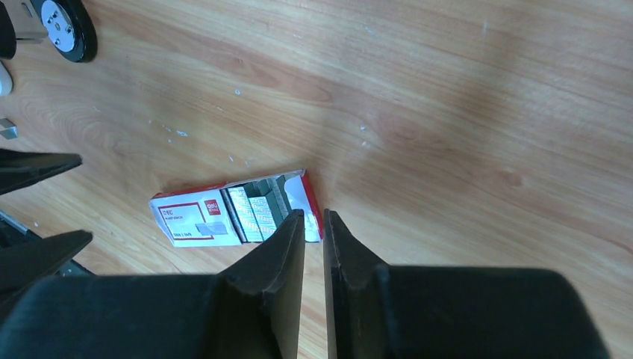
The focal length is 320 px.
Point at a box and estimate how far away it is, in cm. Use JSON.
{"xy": [225, 213], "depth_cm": 19.1}
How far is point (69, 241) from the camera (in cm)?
21.4
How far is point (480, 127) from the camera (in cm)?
12.5
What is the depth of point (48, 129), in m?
0.26
